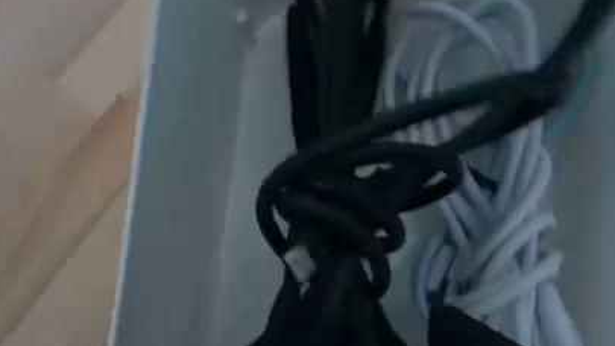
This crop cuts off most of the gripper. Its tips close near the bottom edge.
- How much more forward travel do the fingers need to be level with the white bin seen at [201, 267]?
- 6.3 cm
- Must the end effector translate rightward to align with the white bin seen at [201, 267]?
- Nope
